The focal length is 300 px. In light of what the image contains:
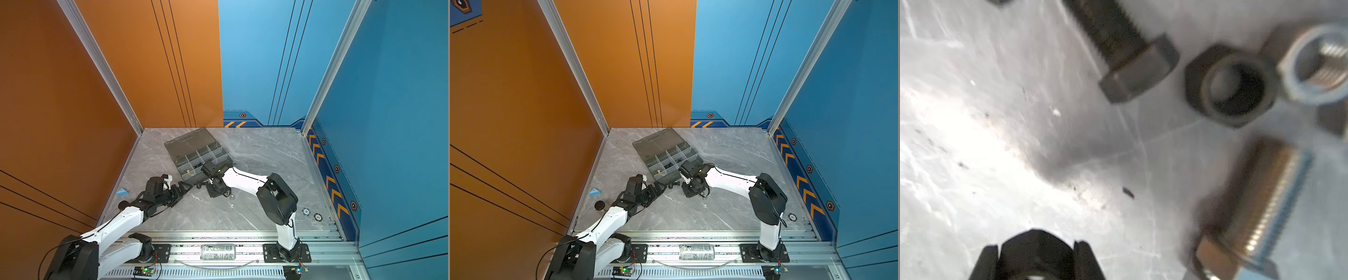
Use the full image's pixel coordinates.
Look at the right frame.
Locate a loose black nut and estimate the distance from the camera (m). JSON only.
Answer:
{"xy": [1228, 82], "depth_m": 0.121}

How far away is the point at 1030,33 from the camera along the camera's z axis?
0.104 meters

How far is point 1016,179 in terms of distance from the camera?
0.412 feet

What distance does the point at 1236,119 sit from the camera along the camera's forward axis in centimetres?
11.1

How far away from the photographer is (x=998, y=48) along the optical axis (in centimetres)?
10.5

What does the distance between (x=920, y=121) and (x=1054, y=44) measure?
0.219 ft

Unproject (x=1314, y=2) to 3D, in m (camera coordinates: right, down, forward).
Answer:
(0.061, -0.044, 0.115)

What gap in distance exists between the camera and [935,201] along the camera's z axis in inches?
4.92

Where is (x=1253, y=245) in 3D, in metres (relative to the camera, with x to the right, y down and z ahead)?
(0.041, 0.033, 0.126)

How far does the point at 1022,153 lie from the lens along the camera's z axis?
0.122 meters

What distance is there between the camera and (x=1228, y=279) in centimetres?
12.2

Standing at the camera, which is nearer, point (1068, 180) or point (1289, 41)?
point (1289, 41)

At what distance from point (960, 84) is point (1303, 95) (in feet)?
0.391

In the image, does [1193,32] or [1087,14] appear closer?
[1087,14]

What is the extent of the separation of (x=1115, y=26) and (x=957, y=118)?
0.074 meters

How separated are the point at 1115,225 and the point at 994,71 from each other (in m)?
0.080

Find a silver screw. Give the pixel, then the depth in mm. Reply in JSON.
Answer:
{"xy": [1263, 199], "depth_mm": 124}

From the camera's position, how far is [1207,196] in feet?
0.451

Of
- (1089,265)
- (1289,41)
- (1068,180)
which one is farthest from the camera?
(1068,180)
